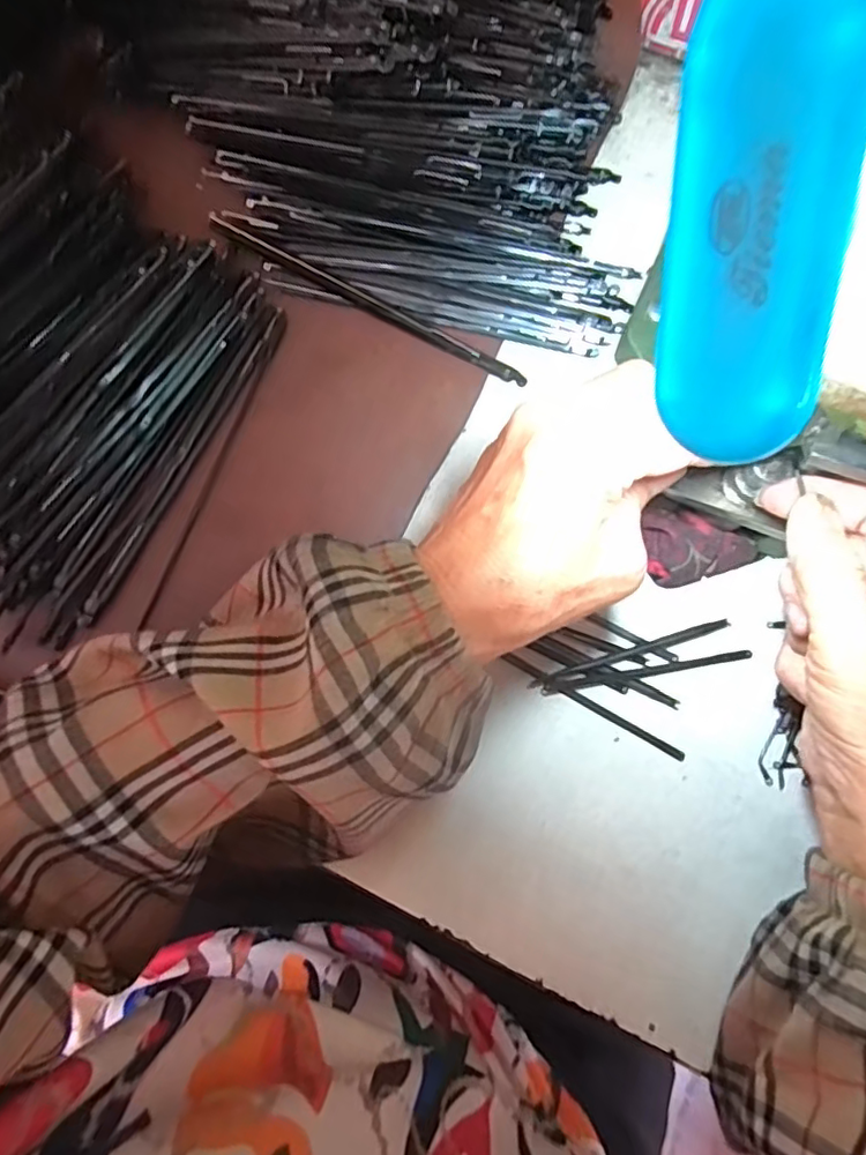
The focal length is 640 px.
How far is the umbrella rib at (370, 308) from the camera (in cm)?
34.3
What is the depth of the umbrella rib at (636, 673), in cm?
29.8
